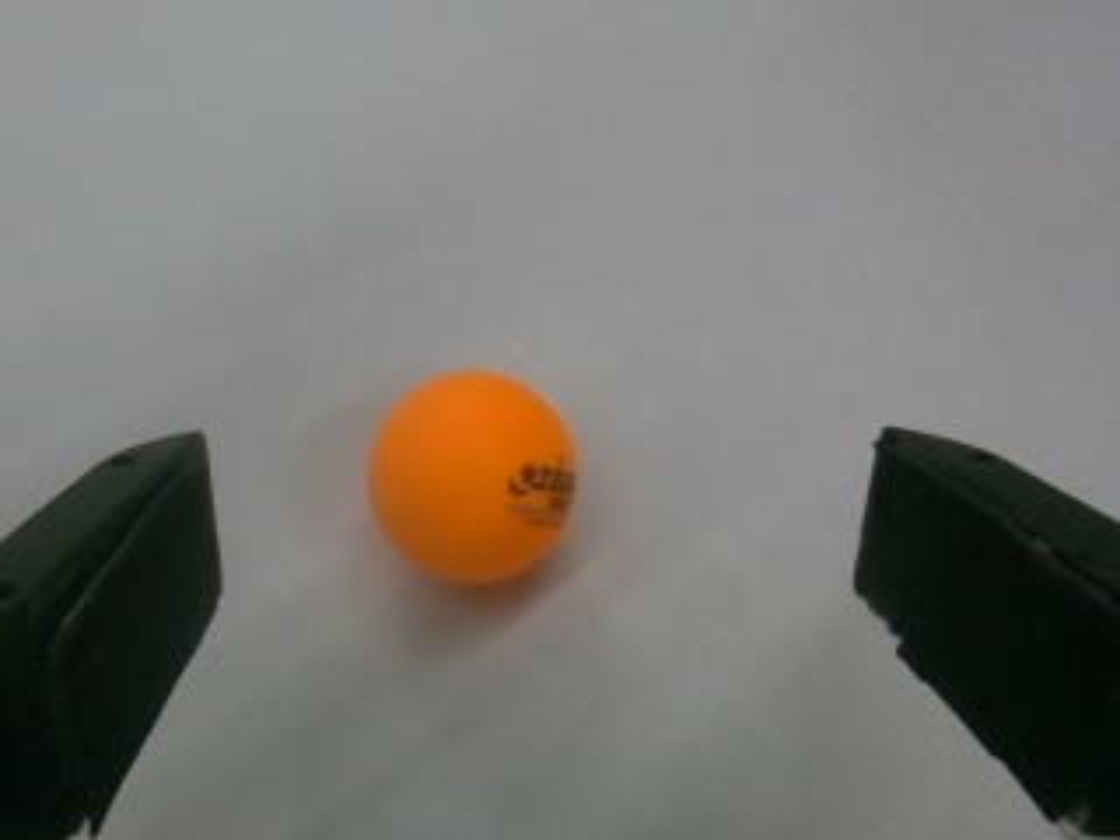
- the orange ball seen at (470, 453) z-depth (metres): 0.131
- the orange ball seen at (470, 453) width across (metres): 0.037
